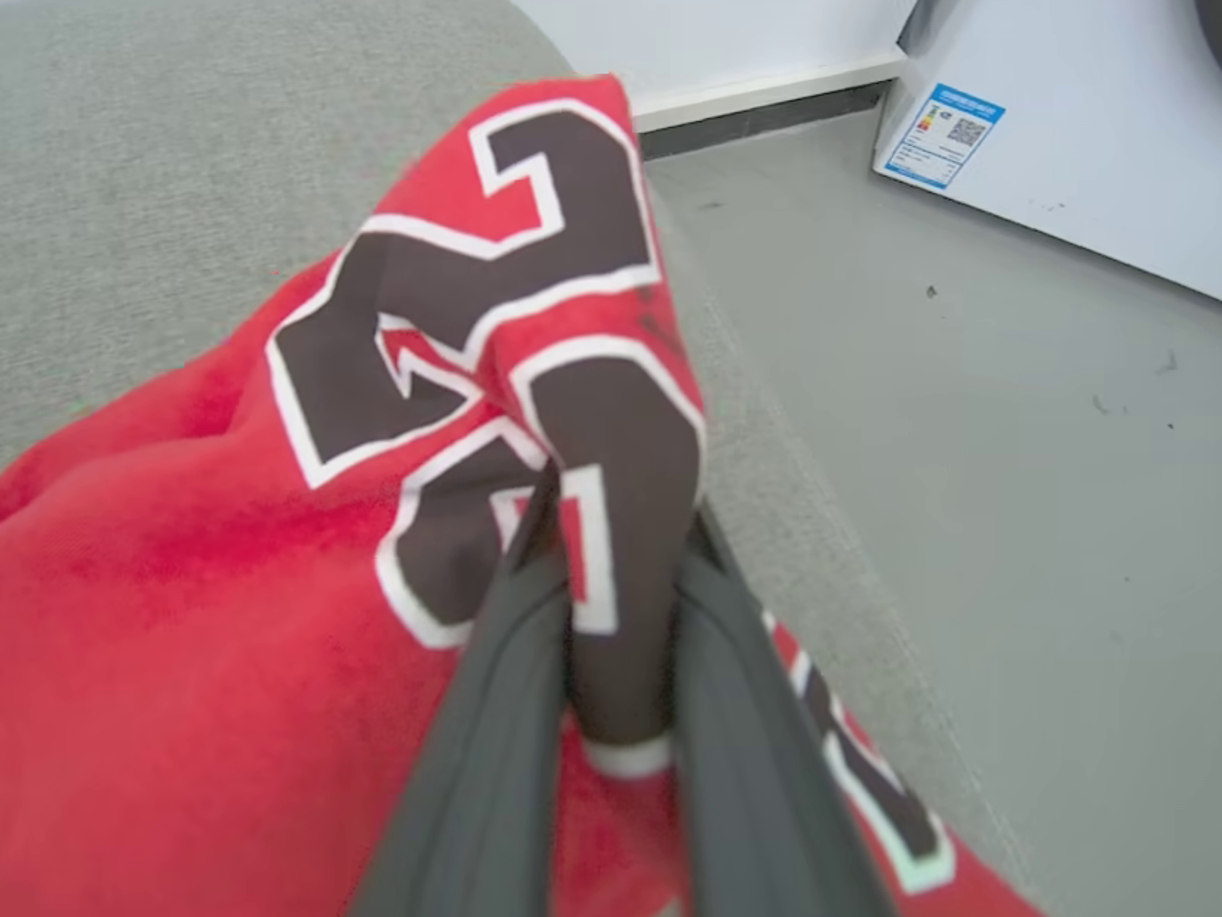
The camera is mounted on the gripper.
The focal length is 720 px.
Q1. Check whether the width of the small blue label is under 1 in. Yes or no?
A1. no

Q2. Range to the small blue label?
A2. about 28.0 in

